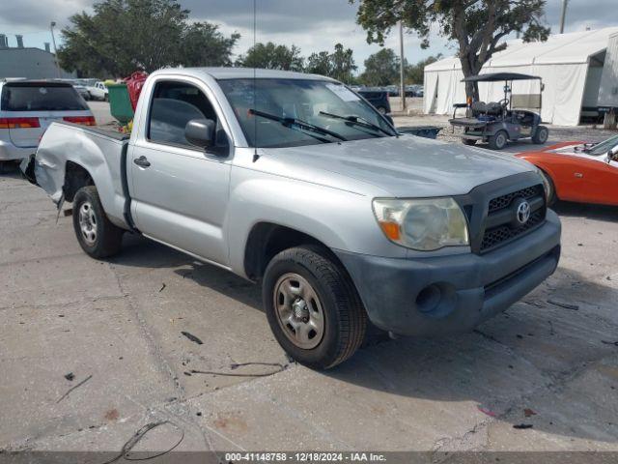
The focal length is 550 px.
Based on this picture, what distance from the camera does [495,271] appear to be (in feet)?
10.1

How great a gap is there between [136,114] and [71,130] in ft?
4.43

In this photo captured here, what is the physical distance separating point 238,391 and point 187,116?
7.19ft

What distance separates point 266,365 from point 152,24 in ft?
132

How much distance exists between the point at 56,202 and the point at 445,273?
4822mm

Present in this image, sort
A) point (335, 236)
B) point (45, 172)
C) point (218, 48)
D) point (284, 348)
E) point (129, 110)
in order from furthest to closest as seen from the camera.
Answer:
point (218, 48)
point (129, 110)
point (45, 172)
point (284, 348)
point (335, 236)

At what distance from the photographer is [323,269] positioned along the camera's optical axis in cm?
312

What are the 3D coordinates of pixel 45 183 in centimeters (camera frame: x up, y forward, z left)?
(55, 616, 296)

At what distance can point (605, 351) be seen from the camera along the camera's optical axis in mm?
3748

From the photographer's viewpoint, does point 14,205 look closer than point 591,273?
No

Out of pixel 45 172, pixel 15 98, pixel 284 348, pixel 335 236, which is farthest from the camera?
pixel 15 98

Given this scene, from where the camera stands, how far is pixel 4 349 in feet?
12.2

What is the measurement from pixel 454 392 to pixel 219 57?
4545cm

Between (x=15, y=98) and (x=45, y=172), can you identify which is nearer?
(x=45, y=172)

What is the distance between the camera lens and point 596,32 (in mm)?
26656

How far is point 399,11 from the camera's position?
60.3 ft

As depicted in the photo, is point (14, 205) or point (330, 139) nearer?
point (330, 139)

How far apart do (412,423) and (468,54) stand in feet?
59.1

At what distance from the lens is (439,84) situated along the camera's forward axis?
31031 millimetres

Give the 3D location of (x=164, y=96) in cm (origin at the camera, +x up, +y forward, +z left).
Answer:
(112, 453, 120)

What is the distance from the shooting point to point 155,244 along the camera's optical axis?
6.20 meters

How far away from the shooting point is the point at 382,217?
2896 mm

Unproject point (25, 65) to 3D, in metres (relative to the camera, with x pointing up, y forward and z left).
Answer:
(21.35, 70.12, 36.32)
